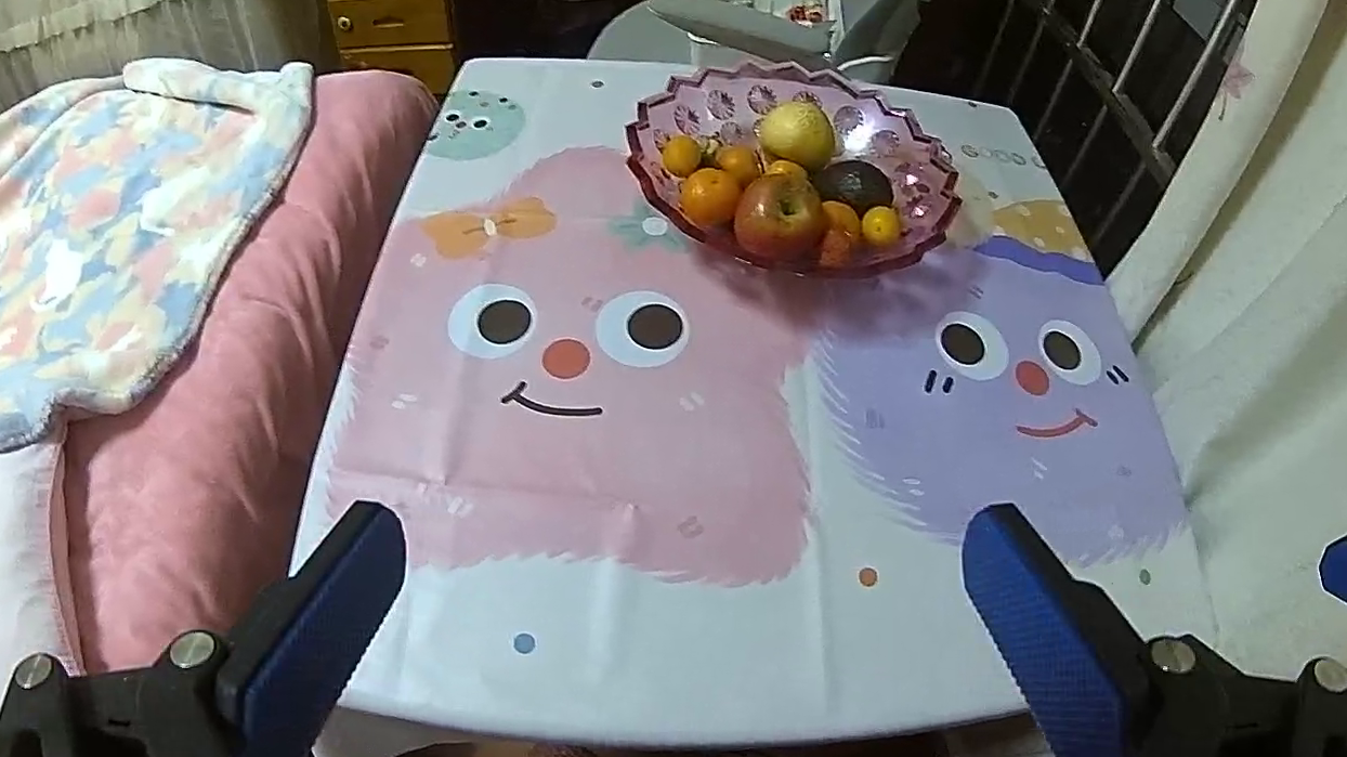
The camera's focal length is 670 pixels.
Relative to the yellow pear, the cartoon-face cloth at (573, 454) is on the left in the image.
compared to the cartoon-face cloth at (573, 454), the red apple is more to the right in this shot.
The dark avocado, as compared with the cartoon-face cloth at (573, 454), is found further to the right in the image.
